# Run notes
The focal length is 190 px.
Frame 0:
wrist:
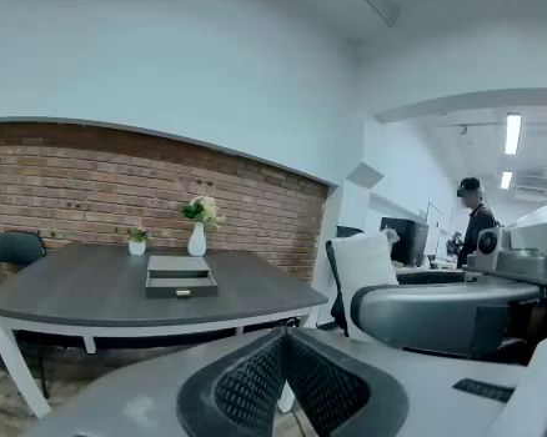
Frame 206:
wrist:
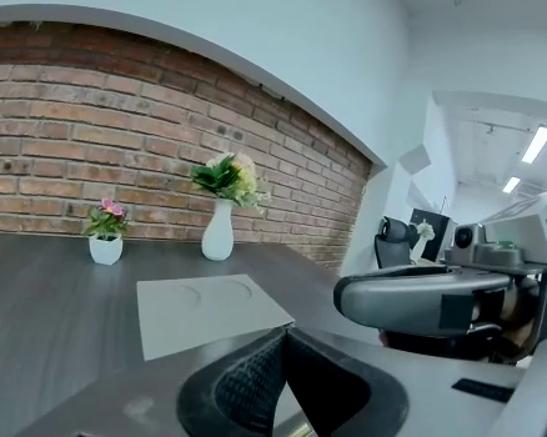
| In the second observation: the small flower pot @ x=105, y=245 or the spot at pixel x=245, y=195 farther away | spot at pixel x=245, y=195 |
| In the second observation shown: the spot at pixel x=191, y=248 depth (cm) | 64.4 |
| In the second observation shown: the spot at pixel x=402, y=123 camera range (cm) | 114.0 |
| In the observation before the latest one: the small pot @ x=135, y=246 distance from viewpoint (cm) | 84.1 |
